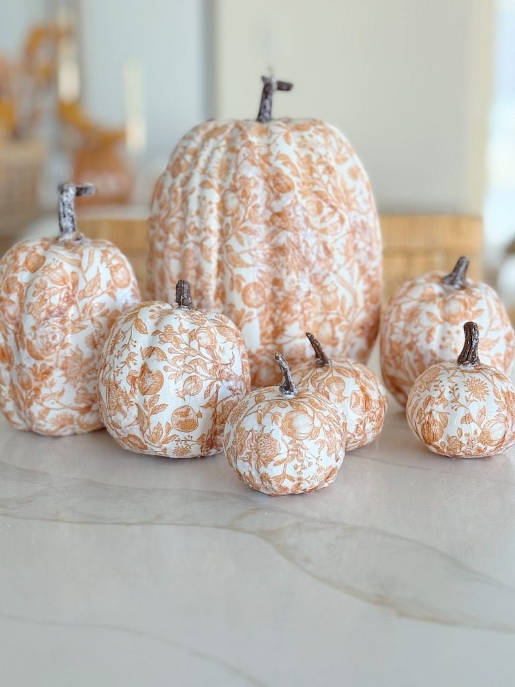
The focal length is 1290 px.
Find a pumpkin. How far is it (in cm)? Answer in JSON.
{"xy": [271, 234], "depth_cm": 116.8}
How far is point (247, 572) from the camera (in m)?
0.922
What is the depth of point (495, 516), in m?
0.996
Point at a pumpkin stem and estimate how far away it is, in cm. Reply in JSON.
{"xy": [69, 205], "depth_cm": 113.8}
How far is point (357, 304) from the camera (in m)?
1.209
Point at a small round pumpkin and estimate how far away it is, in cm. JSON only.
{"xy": [171, 377], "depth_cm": 104.9}
